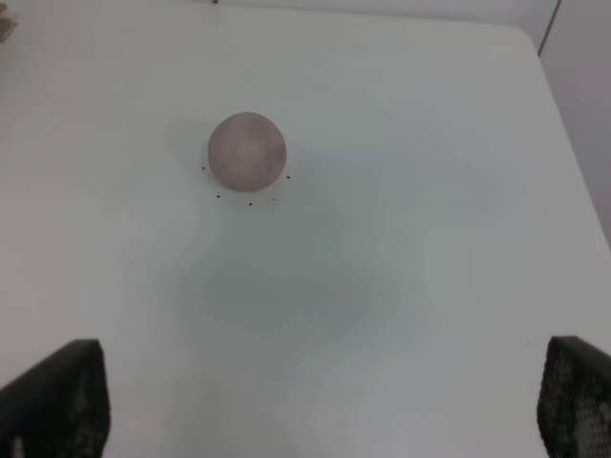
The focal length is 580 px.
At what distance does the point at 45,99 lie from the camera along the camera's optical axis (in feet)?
1.618

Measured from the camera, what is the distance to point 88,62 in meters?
0.531

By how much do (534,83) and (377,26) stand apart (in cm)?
16.8

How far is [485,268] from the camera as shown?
1.357ft

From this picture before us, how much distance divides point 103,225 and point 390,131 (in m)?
0.248

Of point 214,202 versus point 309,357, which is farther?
point 214,202

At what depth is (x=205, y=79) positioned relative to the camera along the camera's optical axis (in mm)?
529

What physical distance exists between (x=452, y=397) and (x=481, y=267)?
10.5 cm

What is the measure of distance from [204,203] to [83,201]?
0.283 feet

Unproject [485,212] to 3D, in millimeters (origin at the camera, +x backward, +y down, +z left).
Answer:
(-450, -14, -137)

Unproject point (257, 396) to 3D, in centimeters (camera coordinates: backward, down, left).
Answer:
(-33.9, 9.7, 2.9)

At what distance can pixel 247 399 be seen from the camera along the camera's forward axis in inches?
13.30

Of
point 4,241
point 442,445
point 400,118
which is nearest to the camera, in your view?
point 442,445

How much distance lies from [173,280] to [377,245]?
14.5 centimetres

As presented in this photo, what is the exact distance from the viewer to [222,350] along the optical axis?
1.169 ft

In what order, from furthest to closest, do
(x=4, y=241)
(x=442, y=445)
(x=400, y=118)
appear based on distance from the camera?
(x=400, y=118) > (x=4, y=241) > (x=442, y=445)

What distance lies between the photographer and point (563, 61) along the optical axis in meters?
0.633

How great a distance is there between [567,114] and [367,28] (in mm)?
252

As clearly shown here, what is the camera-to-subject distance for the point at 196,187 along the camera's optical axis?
0.443 metres

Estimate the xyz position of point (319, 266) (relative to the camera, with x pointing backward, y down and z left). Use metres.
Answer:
(-0.403, 0.026, -0.008)

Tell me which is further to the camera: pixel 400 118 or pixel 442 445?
pixel 400 118

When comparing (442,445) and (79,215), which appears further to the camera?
(79,215)

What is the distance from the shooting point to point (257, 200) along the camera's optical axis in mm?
438
